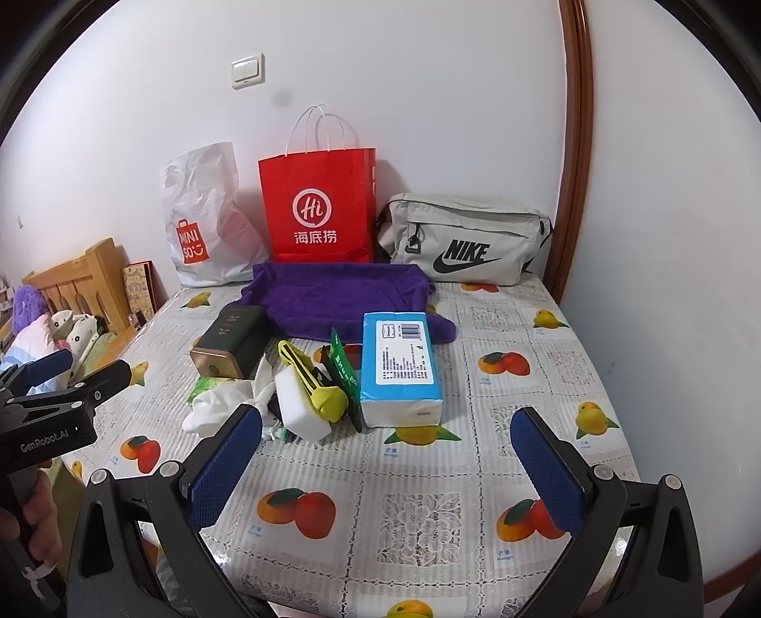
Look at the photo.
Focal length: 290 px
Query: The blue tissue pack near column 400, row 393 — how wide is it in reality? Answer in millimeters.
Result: Around 85 mm, I'd say.
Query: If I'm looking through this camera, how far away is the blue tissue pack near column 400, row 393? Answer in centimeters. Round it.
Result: It's 31 cm away.
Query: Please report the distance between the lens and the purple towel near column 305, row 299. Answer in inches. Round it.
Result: That's 22 in.
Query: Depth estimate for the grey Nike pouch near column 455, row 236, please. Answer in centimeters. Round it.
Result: Approximately 56 cm.
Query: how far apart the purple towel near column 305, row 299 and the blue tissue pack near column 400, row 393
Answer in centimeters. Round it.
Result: Approximately 33 cm.
